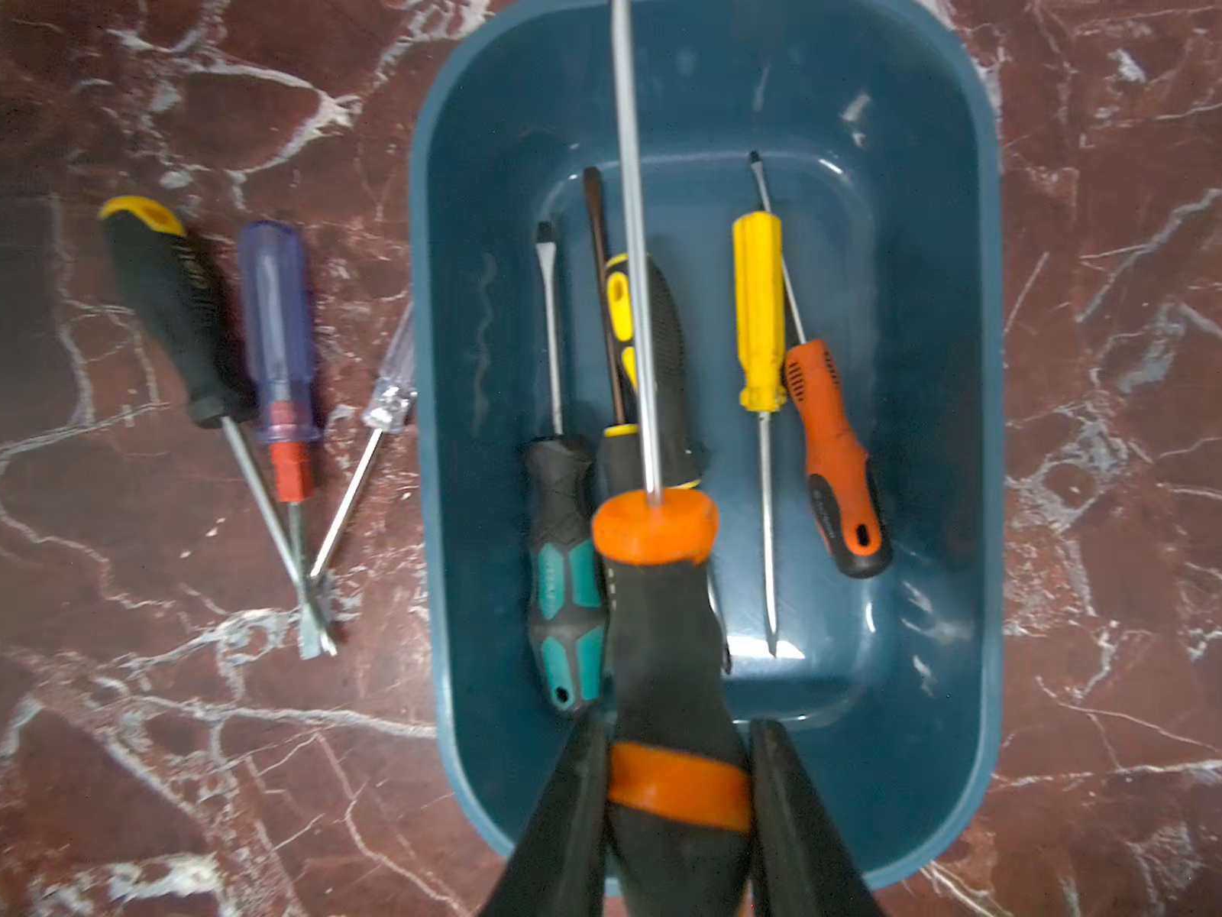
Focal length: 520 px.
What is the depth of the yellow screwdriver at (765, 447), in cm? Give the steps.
True size ~ 16.1 cm
Edges: (756, 212), (773, 655)
Apparent size = sqrt((773 - 756)**2 + (655 - 212)**2) = 443 px
Distance from the camera = focal length * true size / apparent size = 520 * 16.1 / 443 = 18.9 cm
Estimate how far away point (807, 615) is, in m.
0.210
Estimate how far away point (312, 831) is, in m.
0.229
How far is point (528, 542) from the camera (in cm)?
19.9
